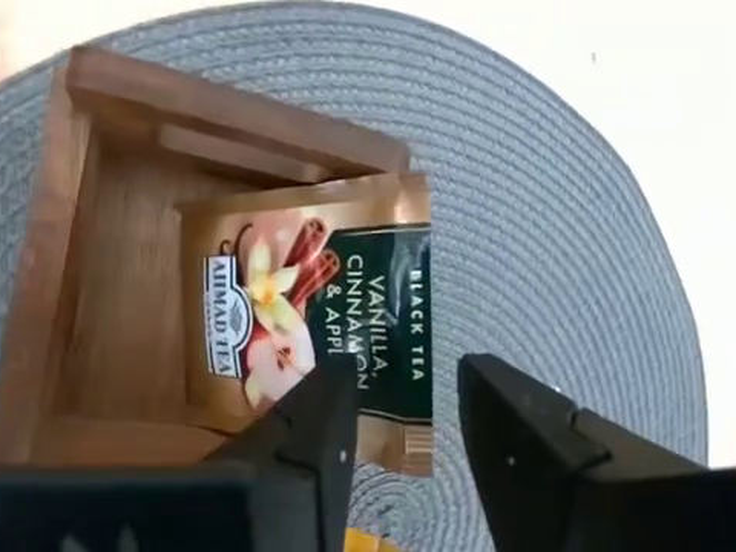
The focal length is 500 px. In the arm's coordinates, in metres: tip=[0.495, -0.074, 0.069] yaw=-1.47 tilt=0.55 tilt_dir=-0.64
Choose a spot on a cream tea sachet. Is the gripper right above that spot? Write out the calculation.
Cream tea sachet: pixel (304, 308)
Going straight down, the gripper lands at: (407, 364)
Offset right in the image ≈ -0.020 m
Offset up in the image ≈ 0.012 m
Image right, in the arm's axes = (cos(yaw), sin(yaw)) = (cos(-1.47), sin(-1.47)) = (0.101, -0.995)
Image up, in the arm's axes = (-sin(yaw), cos(yaw)) = (0.995, 0.101)
Move = offset right × image right + offset up × image up = -0.020 × (0.101, -0.995) + 0.012 × (0.995, 0.101) = (0.010, 0.021) m
New position = tip + move = (0.495, -0.074) + (0.010, 0.021) = (0.505, -0.053) m
Length of the move = √(0.010² + 0.021²) = 0.023 m
Lined up (within 0.02 m)? 0.023 ≥ 0.02, so no
